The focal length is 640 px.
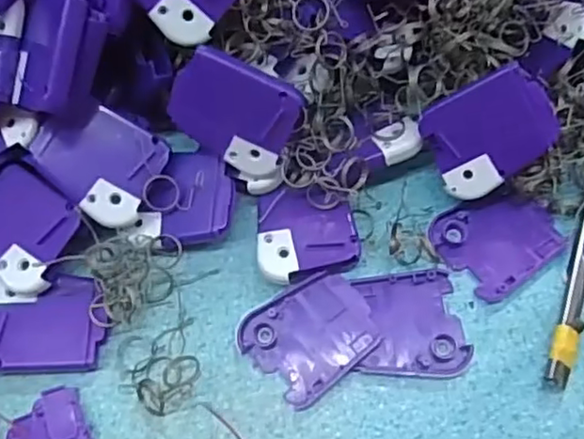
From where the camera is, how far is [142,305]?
1.090ft

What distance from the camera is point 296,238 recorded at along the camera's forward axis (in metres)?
0.331

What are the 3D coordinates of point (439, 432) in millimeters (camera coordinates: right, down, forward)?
(70, 102, 306)

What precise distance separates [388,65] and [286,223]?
3.95 inches

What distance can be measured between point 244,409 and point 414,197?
0.470 feet

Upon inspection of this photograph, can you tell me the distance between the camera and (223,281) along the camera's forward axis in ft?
1.113

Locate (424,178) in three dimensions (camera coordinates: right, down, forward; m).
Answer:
(0.074, -0.023, 0.353)

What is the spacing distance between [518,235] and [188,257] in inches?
6.91

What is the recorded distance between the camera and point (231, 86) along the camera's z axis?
1.000 feet

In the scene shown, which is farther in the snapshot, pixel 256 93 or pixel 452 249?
pixel 452 249

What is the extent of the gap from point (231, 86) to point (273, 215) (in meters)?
0.073

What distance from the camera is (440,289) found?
0.328 m

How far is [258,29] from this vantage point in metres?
0.313

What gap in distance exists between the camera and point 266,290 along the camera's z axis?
1.101ft

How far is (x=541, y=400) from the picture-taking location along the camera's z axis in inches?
12.05

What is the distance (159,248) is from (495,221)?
17.8 cm

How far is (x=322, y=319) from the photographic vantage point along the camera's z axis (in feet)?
1.058

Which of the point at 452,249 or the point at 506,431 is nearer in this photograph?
the point at 506,431

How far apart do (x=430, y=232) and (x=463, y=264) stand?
2.4 centimetres

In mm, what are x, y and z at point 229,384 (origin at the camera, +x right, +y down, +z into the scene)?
(-31, 82, 320)
